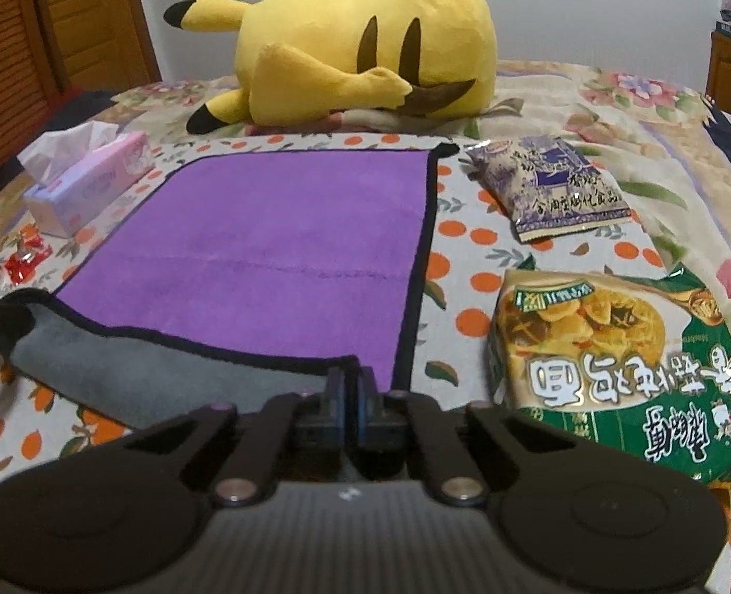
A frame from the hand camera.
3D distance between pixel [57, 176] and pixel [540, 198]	19.2 in
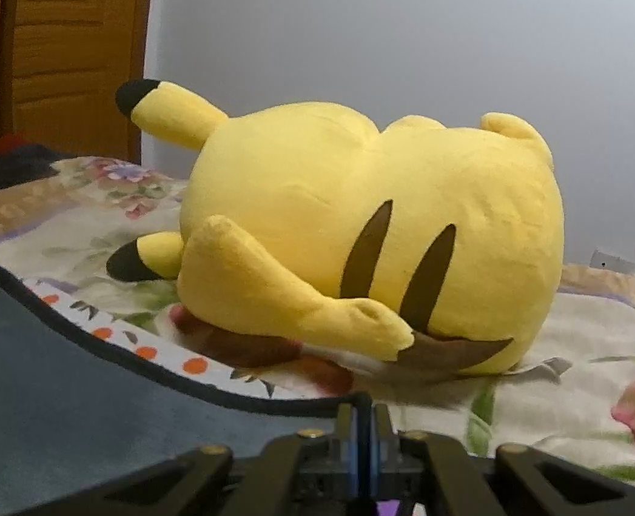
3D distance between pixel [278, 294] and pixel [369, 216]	4.1 in
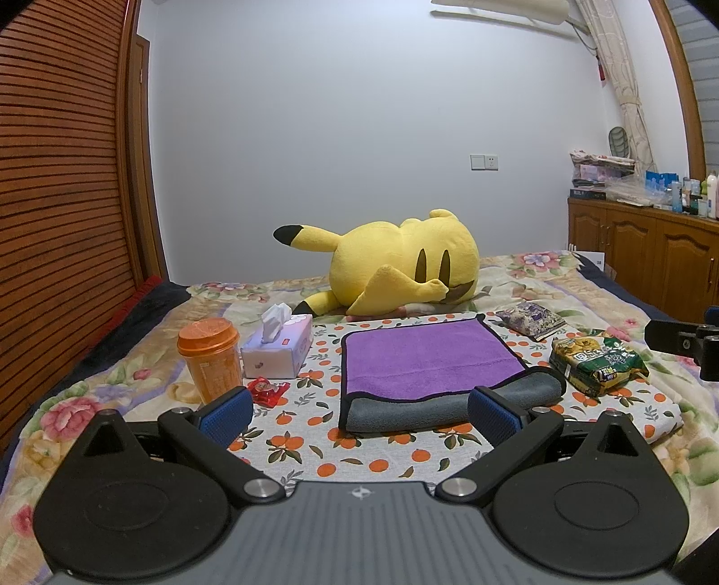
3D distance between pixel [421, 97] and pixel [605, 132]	52.6 in
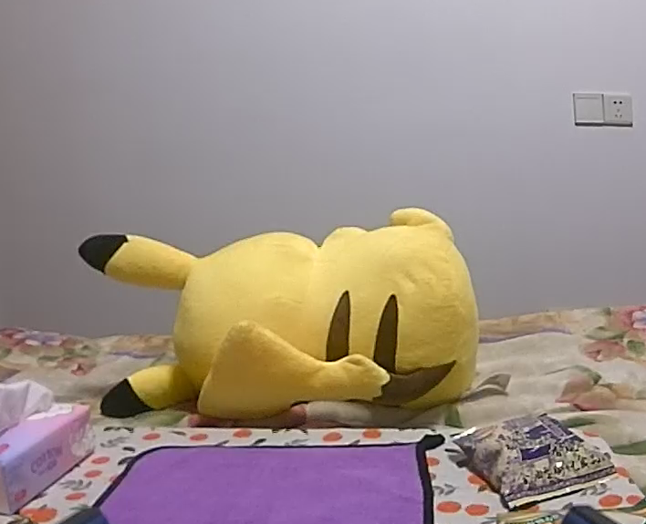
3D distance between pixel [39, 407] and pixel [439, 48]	59.3 in
